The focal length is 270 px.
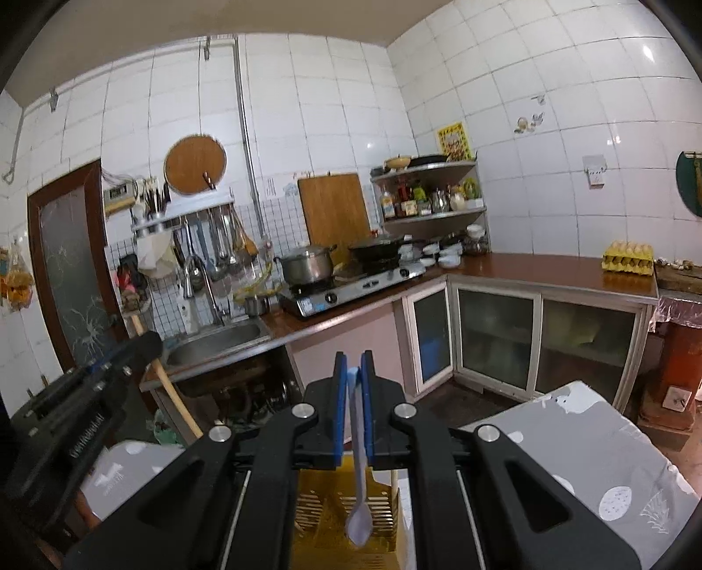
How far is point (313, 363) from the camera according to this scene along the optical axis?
1093 millimetres

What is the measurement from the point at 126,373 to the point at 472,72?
83.29 inches

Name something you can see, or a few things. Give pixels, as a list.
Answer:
- grey patterned cloth (583,456)
- pale blue plastic spoon (358,500)

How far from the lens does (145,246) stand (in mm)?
999

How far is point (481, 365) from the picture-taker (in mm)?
1379

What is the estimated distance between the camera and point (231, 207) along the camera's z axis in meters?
1.301

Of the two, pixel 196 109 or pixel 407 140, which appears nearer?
pixel 196 109

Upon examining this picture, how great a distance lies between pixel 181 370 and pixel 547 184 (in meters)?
2.008

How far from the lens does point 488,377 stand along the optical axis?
132.5cm

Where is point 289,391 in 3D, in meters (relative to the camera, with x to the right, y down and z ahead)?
(-0.320, 0.533, 1.291)

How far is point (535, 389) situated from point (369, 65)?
2.550 metres

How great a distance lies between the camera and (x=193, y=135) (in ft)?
3.765

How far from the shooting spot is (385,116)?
5.866 ft

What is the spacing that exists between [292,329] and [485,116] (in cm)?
172.5

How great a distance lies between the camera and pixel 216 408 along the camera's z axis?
4.461 ft

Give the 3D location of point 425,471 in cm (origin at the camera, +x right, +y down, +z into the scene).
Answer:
(1.8, 4.5, 5.3)

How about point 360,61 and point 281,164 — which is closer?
point 281,164

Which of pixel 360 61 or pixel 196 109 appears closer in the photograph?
pixel 196 109
